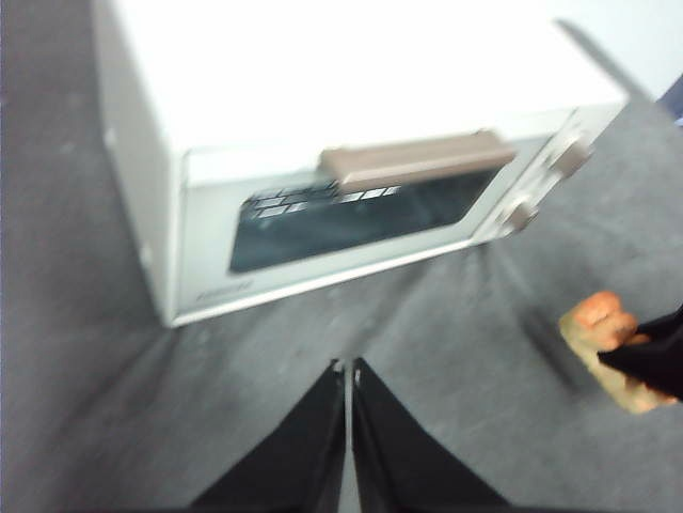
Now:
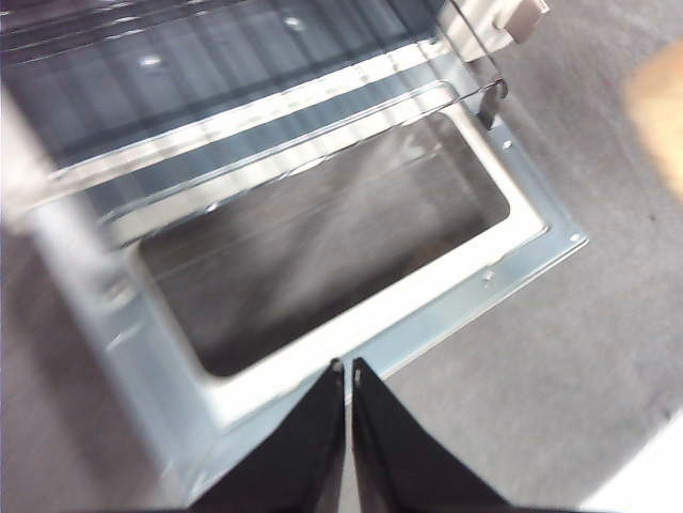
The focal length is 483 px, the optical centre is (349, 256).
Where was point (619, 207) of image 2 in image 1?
hidden
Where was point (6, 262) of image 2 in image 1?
[142, 345]
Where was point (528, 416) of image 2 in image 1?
out of view
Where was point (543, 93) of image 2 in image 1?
[536, 271]
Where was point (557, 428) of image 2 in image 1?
out of view
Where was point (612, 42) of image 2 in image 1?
[589, 240]
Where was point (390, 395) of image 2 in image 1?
on the gripper
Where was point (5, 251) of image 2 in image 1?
[142, 338]
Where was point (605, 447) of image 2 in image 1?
out of view
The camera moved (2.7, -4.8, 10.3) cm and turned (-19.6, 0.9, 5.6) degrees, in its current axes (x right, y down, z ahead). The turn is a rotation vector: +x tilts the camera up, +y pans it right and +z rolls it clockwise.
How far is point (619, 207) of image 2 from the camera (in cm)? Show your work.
In image 1: hidden, so can't triangulate
Estimated depth ≈ 40.1 cm
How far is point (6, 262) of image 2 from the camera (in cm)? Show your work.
In image 1: (142, 345)
Lens distortion: small
Without the rotation = (142, 345) rotated by (19.6, -0.9, -5.6) degrees = (137, 199)
Shift in x = 137 - 6 = 131 px
Pixels from centre = 137 - 349 = -212 px
Depth = (focal length · move right - pixels from centre · move ahead) / shift = (483 · 2.7 - (-212) · 10.3) / 131 = (1304.1 - (-2183.6)) / 131 = 3487.7 / 131 = 26.6 cm
